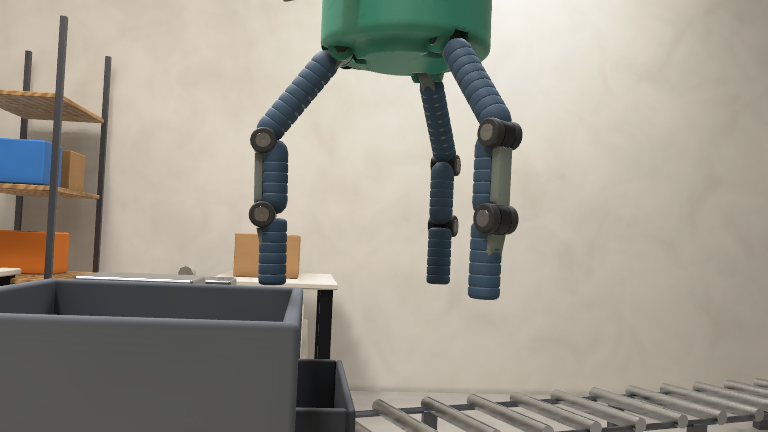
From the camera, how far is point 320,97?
4.314 m

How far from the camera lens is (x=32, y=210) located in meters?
4.107

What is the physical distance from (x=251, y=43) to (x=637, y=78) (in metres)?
2.497

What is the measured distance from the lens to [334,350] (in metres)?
4.273

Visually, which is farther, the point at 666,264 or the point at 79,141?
the point at 666,264

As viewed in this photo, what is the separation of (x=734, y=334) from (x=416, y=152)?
241.5 cm

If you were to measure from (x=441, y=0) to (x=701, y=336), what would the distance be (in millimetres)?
4731

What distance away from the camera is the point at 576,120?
448.9 centimetres

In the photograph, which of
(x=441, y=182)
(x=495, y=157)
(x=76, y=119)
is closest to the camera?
(x=495, y=157)

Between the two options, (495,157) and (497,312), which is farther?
(497,312)

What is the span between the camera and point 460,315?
4366 millimetres

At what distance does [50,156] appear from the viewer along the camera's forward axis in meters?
3.475

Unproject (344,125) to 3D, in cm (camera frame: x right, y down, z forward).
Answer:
(-24.6, -56.4, 432.5)

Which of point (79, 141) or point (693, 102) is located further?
point (693, 102)

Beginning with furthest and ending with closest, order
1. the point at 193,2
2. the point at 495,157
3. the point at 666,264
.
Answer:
the point at 666,264
the point at 193,2
the point at 495,157

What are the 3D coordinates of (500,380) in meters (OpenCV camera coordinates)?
(0.736, 1.039, 4.380)

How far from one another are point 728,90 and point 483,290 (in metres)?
4.901

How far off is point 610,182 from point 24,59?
3698mm

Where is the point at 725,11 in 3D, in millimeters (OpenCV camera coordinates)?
(2277, -1364, 4626)

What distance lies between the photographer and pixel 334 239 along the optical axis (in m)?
4.295

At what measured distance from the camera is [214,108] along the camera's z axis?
4241mm

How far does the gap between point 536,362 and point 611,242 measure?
3.000 ft

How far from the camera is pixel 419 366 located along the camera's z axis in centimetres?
432.7
